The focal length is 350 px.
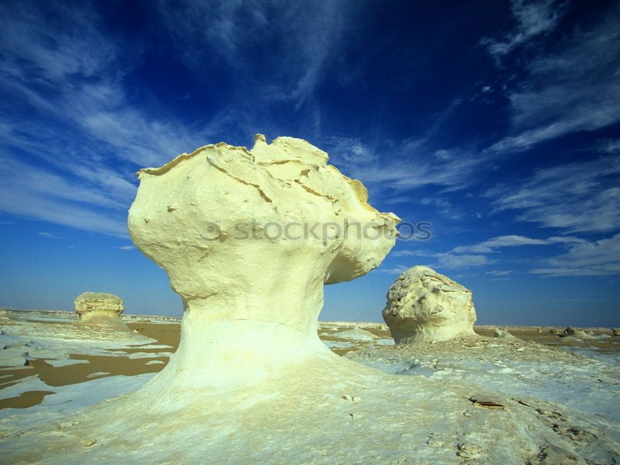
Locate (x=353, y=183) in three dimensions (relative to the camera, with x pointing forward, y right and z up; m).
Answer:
(5.90, 0.74, 0.84)

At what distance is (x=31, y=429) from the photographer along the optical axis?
3565mm

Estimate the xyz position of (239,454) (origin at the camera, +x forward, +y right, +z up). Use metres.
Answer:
(2.58, -0.52, -1.65)

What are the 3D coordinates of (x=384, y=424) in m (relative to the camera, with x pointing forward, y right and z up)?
(2.75, 0.60, -1.53)

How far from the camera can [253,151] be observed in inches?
205

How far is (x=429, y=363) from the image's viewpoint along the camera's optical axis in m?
6.60

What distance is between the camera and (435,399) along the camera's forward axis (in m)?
3.20

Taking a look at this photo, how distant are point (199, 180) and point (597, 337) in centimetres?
2818

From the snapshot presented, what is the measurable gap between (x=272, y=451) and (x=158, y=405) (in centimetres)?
175

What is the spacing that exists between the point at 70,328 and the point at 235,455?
1732 cm

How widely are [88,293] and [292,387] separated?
18336 mm

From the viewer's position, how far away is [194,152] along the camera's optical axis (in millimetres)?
4472

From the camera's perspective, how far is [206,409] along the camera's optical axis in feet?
11.2

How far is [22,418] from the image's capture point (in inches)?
159

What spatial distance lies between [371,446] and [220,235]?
2666 mm

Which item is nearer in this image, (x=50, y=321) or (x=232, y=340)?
(x=232, y=340)

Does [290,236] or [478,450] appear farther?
[290,236]

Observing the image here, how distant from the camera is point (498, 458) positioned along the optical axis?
224cm

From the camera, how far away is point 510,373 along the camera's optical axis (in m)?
5.63

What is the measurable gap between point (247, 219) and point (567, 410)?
12.3 feet

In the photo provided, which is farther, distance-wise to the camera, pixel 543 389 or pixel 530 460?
pixel 543 389

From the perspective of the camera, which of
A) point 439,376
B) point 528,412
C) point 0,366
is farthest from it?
point 0,366

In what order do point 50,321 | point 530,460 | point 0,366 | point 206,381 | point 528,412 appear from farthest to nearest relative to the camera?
point 50,321 → point 0,366 → point 206,381 → point 528,412 → point 530,460
